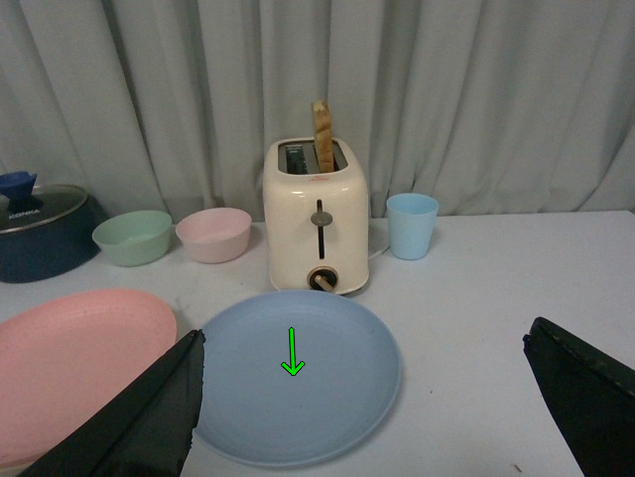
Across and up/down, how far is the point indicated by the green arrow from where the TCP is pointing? Left by 35 mm; down by 261 mm
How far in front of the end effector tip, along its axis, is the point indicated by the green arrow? 219 mm
